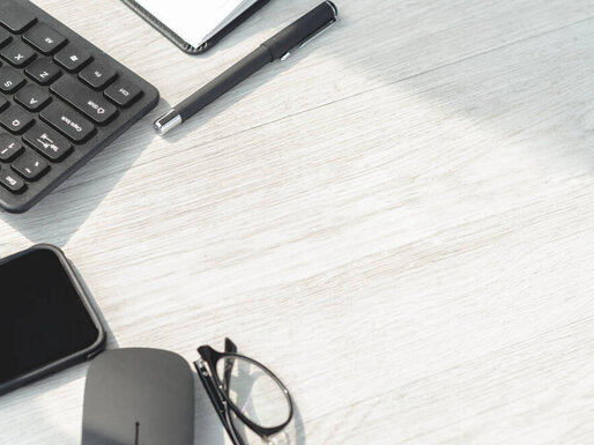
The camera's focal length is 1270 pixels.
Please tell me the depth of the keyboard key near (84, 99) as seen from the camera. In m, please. It's roughly 0.688 m from the lens.
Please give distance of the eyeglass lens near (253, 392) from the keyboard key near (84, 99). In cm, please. It's about 18.3 cm.
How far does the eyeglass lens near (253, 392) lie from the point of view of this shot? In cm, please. 64.2 cm or so.
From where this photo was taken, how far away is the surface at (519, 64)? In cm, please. Depth: 73.0 cm.
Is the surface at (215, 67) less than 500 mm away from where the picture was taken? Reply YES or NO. NO.
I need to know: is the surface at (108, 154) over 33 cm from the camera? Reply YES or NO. YES.
